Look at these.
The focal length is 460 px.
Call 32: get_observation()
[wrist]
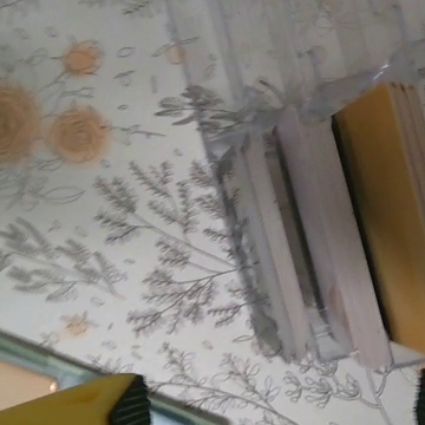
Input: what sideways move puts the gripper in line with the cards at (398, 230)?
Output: 0.038 m right.
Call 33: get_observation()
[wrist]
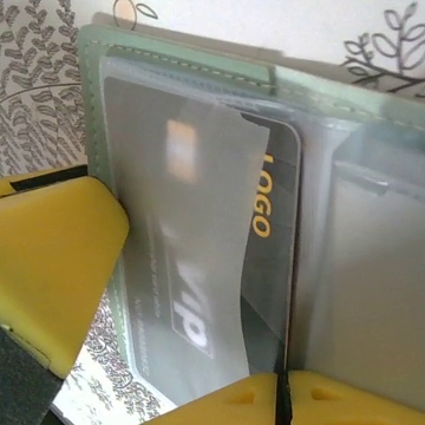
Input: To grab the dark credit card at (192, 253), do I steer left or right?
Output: Left.
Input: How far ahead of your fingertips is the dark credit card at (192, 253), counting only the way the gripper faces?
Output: 0.020 m.
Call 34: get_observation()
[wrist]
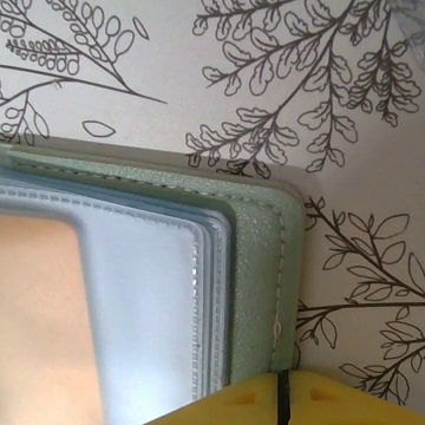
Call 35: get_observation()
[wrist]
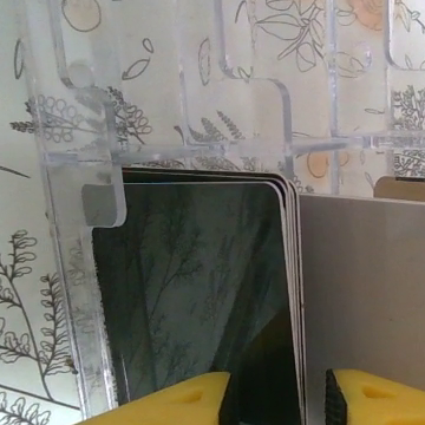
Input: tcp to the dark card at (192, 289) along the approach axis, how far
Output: 0.010 m.
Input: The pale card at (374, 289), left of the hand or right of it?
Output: Right.
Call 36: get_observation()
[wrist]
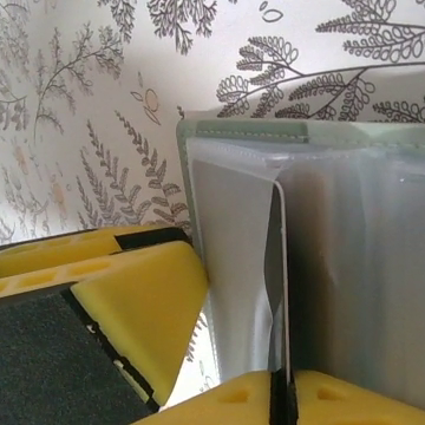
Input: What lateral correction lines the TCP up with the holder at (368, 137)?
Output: 0.017 m right.
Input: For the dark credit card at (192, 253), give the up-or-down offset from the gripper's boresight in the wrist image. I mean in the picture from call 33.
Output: 0.021 m up.
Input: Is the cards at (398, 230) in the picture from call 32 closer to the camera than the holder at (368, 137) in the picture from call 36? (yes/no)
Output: No.
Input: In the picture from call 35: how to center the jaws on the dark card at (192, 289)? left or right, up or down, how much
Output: 0.018 m left, then 0.018 m up.
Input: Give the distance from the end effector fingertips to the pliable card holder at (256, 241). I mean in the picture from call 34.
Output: 0.034 m.
